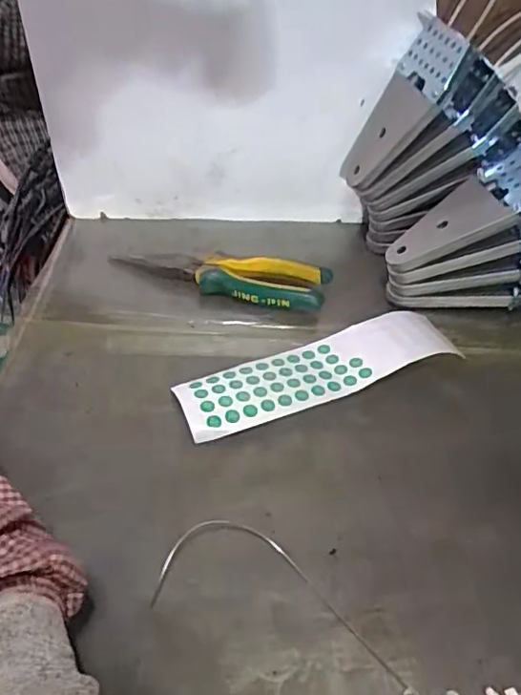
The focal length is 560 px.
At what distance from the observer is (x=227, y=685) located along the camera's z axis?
268 millimetres

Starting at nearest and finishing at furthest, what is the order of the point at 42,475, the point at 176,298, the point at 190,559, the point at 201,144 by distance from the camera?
the point at 190,559 < the point at 42,475 < the point at 176,298 < the point at 201,144

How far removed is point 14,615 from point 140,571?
0.105 metres

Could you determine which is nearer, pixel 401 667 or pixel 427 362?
pixel 401 667

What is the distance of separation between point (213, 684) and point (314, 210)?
44.4cm

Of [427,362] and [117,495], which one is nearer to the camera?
[117,495]

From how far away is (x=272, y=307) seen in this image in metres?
0.462

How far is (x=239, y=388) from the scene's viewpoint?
0.394 meters

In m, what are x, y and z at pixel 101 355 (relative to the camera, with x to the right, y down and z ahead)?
(-0.120, 0.006, 0.423)

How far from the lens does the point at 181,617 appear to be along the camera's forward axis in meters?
0.289

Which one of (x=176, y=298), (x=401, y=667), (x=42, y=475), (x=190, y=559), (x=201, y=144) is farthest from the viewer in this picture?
(x=201, y=144)

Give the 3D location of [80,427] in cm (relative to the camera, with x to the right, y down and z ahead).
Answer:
(-12.1, 5.4, 37.6)

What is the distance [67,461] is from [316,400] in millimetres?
170

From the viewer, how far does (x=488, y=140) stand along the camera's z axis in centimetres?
44.6

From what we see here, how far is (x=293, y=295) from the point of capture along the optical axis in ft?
1.491

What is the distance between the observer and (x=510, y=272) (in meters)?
0.445

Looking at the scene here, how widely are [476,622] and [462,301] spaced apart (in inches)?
10.20

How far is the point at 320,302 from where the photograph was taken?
0.456m

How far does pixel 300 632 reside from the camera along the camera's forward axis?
0.289m

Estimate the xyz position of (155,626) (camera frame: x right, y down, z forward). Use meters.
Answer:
(-0.054, 0.143, 0.285)

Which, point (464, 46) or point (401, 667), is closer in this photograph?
point (401, 667)

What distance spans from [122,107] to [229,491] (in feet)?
1.189

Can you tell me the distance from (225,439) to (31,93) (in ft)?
2.720
